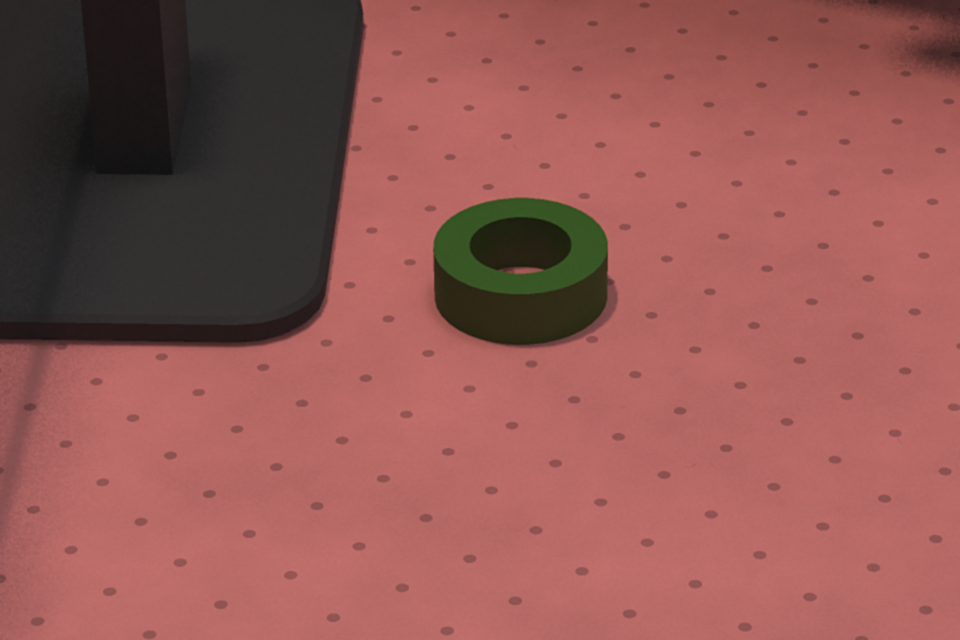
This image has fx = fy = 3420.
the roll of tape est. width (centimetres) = 5
